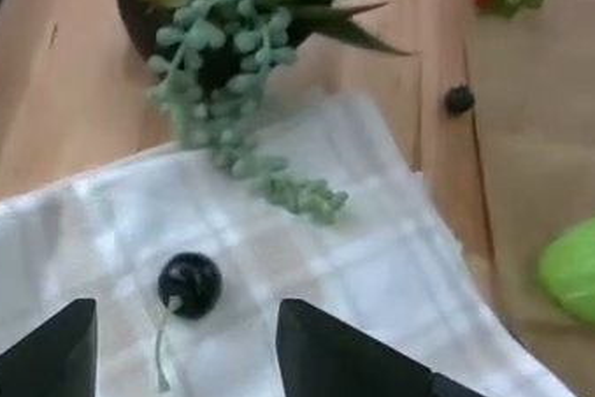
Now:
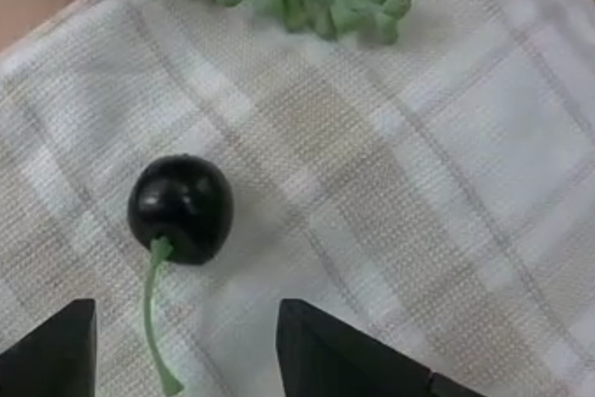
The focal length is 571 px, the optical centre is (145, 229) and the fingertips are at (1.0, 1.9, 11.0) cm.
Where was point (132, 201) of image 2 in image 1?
[163, 270]
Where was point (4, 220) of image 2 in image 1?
[77, 267]
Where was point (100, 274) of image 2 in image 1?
[128, 315]
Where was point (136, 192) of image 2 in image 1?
[166, 266]
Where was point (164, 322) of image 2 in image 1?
[164, 352]
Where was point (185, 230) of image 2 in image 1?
[192, 295]
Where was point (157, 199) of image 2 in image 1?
[179, 272]
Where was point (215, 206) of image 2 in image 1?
[210, 287]
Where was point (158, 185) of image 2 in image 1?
[181, 264]
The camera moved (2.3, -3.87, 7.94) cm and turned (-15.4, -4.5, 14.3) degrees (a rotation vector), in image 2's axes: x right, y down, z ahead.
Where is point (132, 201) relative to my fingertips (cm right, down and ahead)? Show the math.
Same point in image 1: (163, 270)
Lens distortion: small
Without the rotation = (163, 270) rotated by (15.4, 4.5, -14.3) degrees = (199, 105)
Parallax in y = 105 - 201 = -96 px
Pixels from centre = 105 - 229 = -124 px
Depth = (focal length × move down - pixels from centre × move ahead) / parallax = (571 × (-3.87) - (-124) × 7.94) / (-96) = (-2209.77 - (-984.56)) / (-96) = -1225.21 / (-96) = 12.8 cm
Right of the camera = (x - centre x) × depth / focal length = (132 - 145) × 12.8 / 571 = -0.3 cm
Down from the camera = (y - centre y) × depth / focal length = (201 - 229) × 12.8 / 571 = -0.6 cm
Offset = (right, down, depth) - fingertips = (-0.3, -0.6, 12.8) - (1.0, 1.9, 11.0) = (-1.3, -2.5, 1.8) cm
Would the fingertips close on that exact spot? no
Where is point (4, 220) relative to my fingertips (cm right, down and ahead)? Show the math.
Same point in image 1: (77, 267)
Lens distortion: small
Without the rotation = (77, 267) rotated by (15.4, 4.5, -14.3) degrees = (114, 124)
Parallax in x = 114 - 4 = 110 px
Pixels from centre = 114 - 145 = -31 px
Depth = (focal length × move right - pixels from centre × move ahead) / parallax = (571 × 2.3 - (-31) × 7.94) / 110 = (1313.3 - (-246.14)) / 110 = 1559.44 / 110 = 14.2 cm
Right of the camera = (x - centre x) × depth / focal length = (4 - 145) × 14.2 / 571 = -3.5 cm
Down from the camera = (y - centre y) × depth / focal length = (220 - 229) × 14.2 / 571 = -0.2 cm
Offset = (right, down, depth) - fingertips = (-3.5, -0.2, 14.2) - (1.0, 1.9, 11.0) = (-4.5, -2.1, 3.2) cm
Would the fingertips close on that exact spot? no
